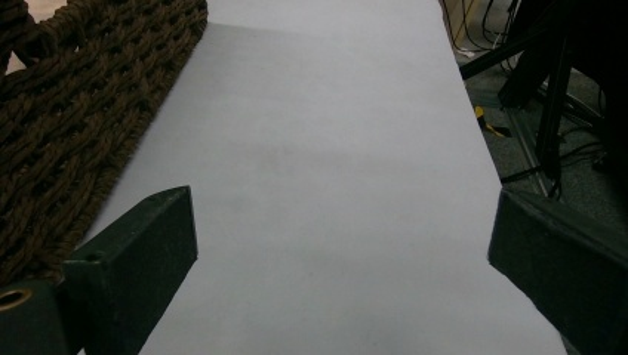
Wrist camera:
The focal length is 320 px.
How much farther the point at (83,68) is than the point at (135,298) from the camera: 8.5 centimetres.
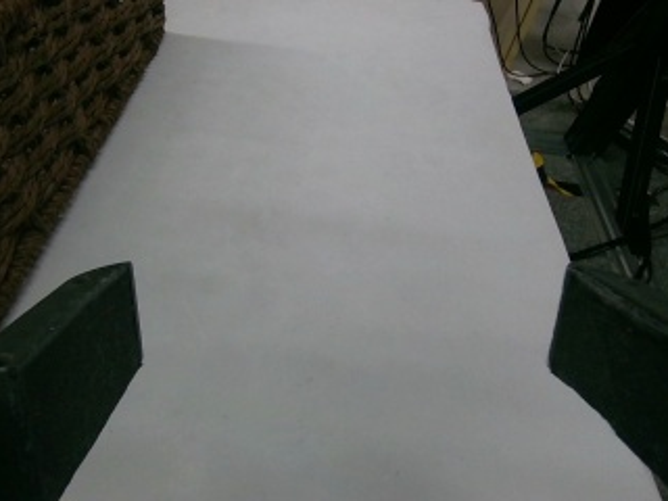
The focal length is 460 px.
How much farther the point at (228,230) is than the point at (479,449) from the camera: 4.6 centimetres.
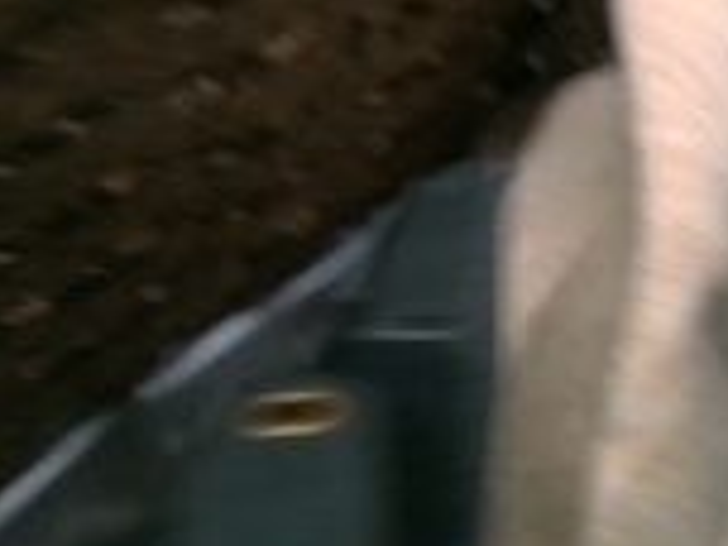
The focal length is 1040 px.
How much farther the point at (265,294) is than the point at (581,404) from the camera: 6.4 centimetres.
